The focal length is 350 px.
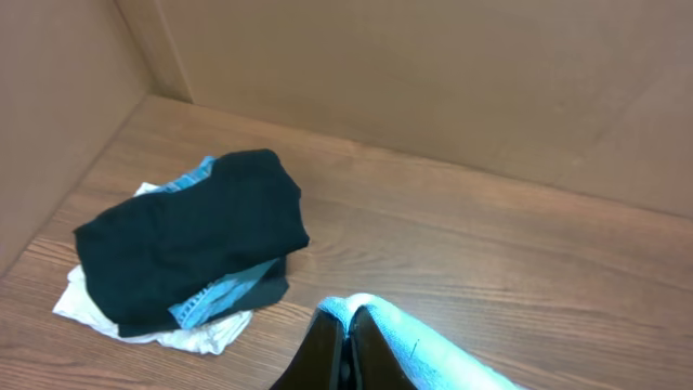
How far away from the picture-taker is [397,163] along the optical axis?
0.758 metres

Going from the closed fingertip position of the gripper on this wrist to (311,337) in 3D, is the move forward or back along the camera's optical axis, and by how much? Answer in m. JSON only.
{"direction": "back", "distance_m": 0.023}

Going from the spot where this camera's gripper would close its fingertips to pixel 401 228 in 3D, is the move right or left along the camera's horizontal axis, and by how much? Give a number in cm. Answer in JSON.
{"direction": "right", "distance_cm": 10.3}

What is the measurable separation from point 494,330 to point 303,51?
0.581 m

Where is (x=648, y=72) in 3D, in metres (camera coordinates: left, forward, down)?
(-0.453, 0.525, -0.187)

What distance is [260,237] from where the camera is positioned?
0.450 metres

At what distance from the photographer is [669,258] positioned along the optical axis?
2.249ft

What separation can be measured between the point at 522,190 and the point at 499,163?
3.06 inches

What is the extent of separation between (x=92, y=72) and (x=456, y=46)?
0.644 metres

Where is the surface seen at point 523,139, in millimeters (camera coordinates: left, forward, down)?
(-338, 674, -109)

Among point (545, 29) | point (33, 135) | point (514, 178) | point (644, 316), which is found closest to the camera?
point (545, 29)

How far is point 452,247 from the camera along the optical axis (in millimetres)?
661

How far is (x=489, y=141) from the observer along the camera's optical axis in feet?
2.286

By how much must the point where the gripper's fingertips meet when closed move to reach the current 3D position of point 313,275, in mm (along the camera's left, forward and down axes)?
(58, 516, 105)

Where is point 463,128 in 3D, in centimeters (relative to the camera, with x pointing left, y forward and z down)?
(-22.7, 68.5, -13.2)

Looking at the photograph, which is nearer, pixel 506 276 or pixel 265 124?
pixel 506 276

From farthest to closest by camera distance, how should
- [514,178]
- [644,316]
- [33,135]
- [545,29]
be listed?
1. [514,178]
2. [644,316]
3. [33,135]
4. [545,29]

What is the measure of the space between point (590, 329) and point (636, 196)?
1.057ft

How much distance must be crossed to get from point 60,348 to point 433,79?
2.391 feet

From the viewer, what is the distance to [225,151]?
73.8 centimetres

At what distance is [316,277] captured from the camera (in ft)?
2.000

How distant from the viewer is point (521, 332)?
1.927 ft

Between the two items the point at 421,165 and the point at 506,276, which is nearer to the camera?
the point at 506,276

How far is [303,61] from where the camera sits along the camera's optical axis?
63.9 centimetres

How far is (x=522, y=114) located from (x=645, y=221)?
38.3cm

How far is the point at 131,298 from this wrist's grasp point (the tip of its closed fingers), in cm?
40.3

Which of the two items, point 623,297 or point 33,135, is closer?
point 33,135
